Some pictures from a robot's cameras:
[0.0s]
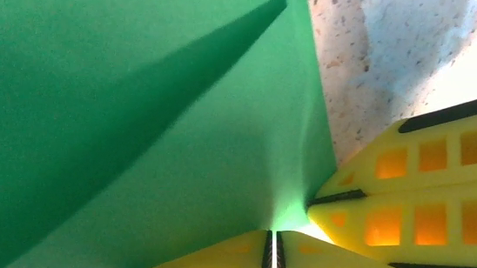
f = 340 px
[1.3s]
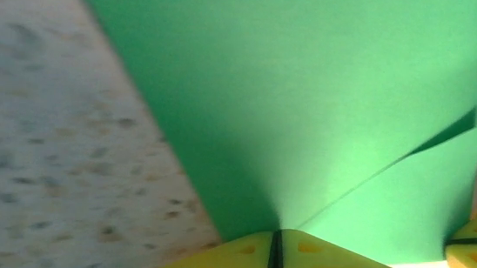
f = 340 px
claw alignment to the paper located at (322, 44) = right by 10 millimeters, up by 54 millimeters
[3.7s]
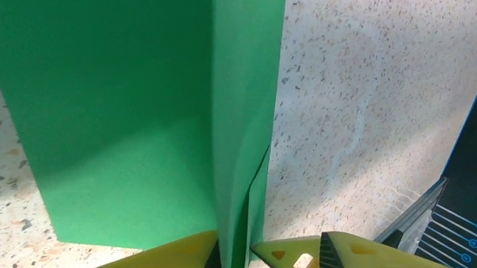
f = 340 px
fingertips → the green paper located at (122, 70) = 64 millimeters
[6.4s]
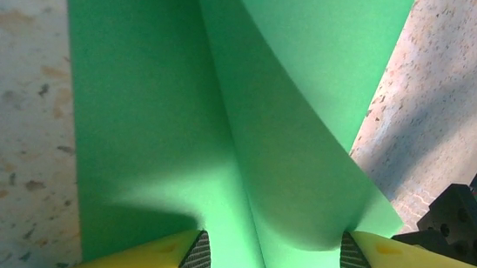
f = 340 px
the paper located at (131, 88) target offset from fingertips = left by 26 millimeters, up by 51 millimeters, back by 12 millimeters
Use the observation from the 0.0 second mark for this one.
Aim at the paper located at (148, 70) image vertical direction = up
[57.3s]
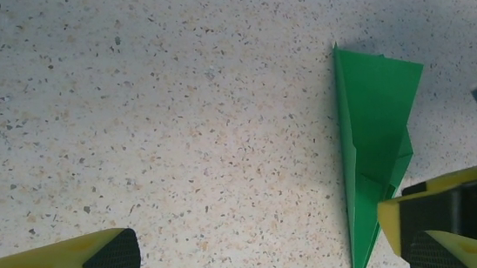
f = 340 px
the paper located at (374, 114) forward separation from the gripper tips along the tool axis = 194 millimeters
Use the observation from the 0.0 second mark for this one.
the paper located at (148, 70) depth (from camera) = 57 millimeters
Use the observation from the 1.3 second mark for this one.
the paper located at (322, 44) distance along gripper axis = 9 millimeters
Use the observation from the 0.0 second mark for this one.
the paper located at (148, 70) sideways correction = left by 21 millimeters
